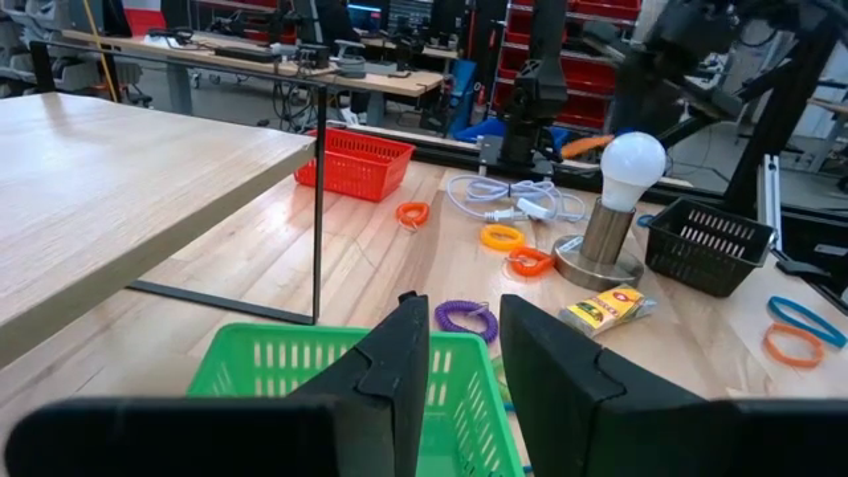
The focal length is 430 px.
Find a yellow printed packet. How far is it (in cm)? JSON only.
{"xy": [619, 305], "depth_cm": 39.0}
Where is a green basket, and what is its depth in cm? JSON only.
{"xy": [263, 358], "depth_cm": 25.2}
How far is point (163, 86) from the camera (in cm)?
288.8
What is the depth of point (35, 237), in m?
0.14
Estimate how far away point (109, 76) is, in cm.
220.4
